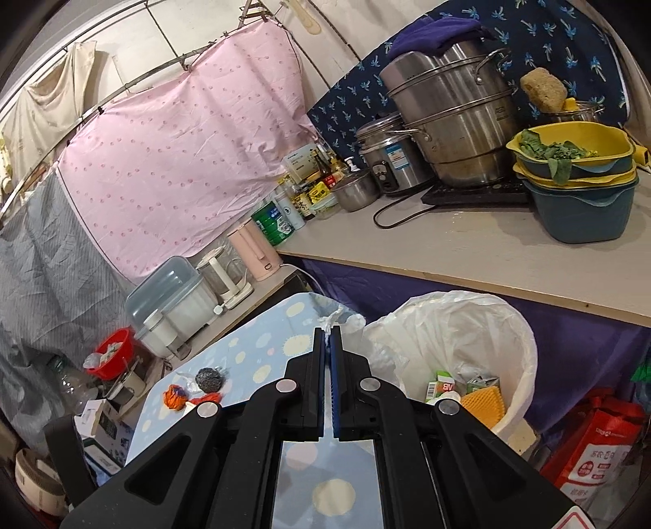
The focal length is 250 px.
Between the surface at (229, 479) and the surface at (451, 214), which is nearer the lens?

The surface at (229, 479).

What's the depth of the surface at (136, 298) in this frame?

About 82.5 cm.

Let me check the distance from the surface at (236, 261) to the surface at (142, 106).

About 95.3 cm.

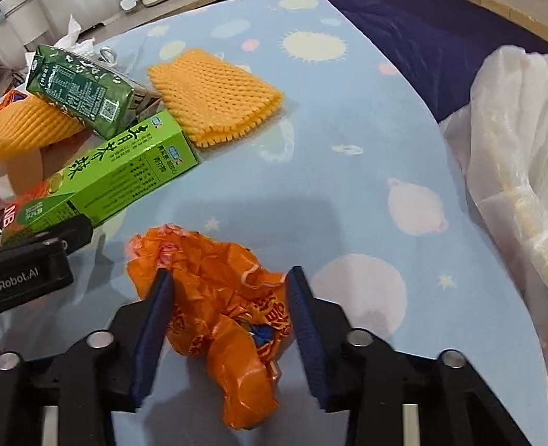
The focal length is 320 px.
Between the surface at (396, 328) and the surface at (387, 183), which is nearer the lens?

The surface at (396, 328).

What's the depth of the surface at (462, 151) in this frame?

About 18.6 cm.

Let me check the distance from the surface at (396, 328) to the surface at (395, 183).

About 8.4 cm.

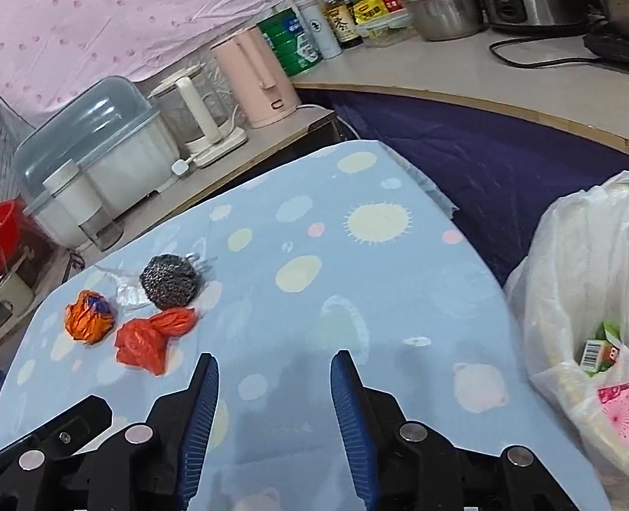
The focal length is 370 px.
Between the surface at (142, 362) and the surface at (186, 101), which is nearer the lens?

The surface at (142, 362).

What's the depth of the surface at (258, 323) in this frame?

About 31.0 cm.

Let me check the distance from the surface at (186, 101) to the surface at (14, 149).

About 52.2 cm.

